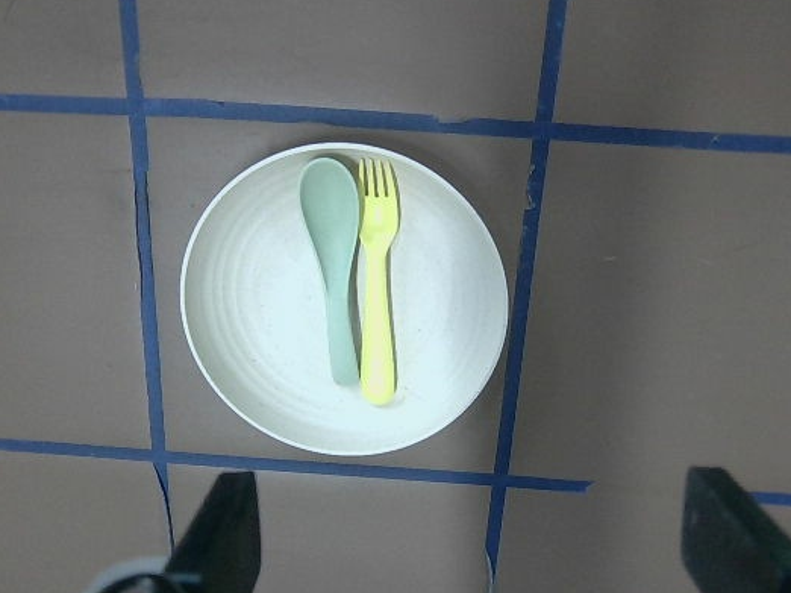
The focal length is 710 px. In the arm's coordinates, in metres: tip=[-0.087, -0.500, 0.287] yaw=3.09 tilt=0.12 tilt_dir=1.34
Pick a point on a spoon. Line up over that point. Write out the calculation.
Spoon: pixel (326, 191)
Spot straight below the gripper: (456, 231)
Gap right in the image ≈ -0.076 m
Gap up in the image ≈ 0.027 m
Image right, in the arm's axes = (cos(yaw), sin(yaw)) = (cos(3.09), sin(3.09)) = (-0.999, 0.052)
Image up, in the arm's axes = (-sin(yaw), cos(yaw)) = (-0.052, -0.999)
Move = gap right · image right + gap up · image up = -0.076 · (-0.999, 0.052) + 0.027 · (-0.052, -0.999) = (0.075, -0.031) m
New position = tip + move = (-0.087, -0.500) + (0.075, -0.031) = (-0.012, -0.531) m
Length of the move = √(0.075² + (-0.031)²) = 0.081 m
Already lined up (within 0.02 m)? 0.081 ≥ 0.02, so no
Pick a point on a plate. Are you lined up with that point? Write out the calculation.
Plate: pixel (252, 293)
Spot straight below the gripper: (456, 231)
Gap right in the image ≈ -0.132 m
Gap up in the image ≈ -0.040 m
Image right, in the arm's axes = (cos(yaw), sin(yaw)) = (cos(3.09), sin(3.09)) = (-0.999, 0.052)
Image up, in the arm's axes = (-sin(yaw), cos(yaw)) = (-0.052, -0.999)
Move = gap right · image right + gap up · image up = -0.132 · (-0.999, 0.052) + (-0.040) · (-0.052, -0.999) = (0.134, 0.033) m
New position = tip + move = (-0.087, -0.500) + (0.134, 0.033) = (0.047, -0.467) m
Length of the move = √(0.134² + 0.033²) = 0.138 m
Lined up (within 0.02 m)? 0.138 ≥ 0.02, so no
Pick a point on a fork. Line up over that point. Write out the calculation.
Fork: pixel (378, 184)
Spot straight below the gripper: (456, 231)
Gap right in the image ≈ -0.046 m
Gap up in the image ≈ 0.031 m
Image right, in the arm's axes = (cos(yaw), sin(yaw)) = (cos(3.09), sin(3.09)) = (-0.999, 0.052)
Image up, in the arm's axes = (-sin(yaw), cos(yaw)) = (-0.052, -0.999)
Move = gap right · image right + gap up · image up = -0.046 · (-0.999, 0.052) + 0.031 · (-0.052, -0.999) = (0.044, -0.033) m
New position = tip + move = (-0.087, -0.500) + (0.044, -0.033) = (-0.043, -0.533) m
Length of the move = √(0.044² + (-0.033)²) = 0.055 m
Already lined up (within 0.02 m)? 0.055 ≥ 0.02, so no
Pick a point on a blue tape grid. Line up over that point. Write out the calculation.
Blue tape grid: pixel (543, 131)
Spot straight below the gripper: (456, 231)
Gap right in the image ≈ 0.051 m
Gap up in the image ≈ 0.058 m
Image right, in the arm's axes = (cos(yaw), sin(yaw)) = (cos(3.09), sin(3.09)) = (-0.999, 0.052)
Image up, in the arm's axes = (-sin(yaw), cos(yaw)) = (-0.052, -0.999)
Move = gap right · image right + gap up · image up = 0.051 · (-0.999, 0.052) + 0.058 · (-0.052, -0.999) = (-0.054, -0.055) m
New position = tip + move = (-0.087, -0.500) + (-0.054, -0.055) = (-0.141, -0.555) m
Length of the move = √((-0.054)² + (-0.055)²) = 0.077 m
Already lined up (within 0.02 m)? 0.077 ≥ 0.02, so no
